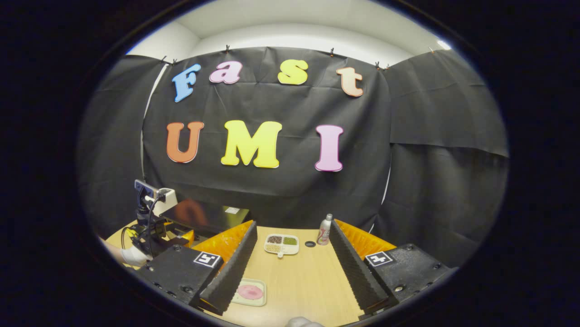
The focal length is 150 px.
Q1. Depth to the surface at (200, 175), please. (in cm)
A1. ~70.8 cm

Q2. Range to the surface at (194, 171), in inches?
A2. ~27.4 in

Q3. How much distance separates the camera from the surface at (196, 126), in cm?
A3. ~67.4 cm

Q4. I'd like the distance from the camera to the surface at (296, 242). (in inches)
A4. ~22.6 in

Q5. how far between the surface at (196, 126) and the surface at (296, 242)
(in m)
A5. ~0.877 m

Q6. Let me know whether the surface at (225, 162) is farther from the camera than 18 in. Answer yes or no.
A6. yes

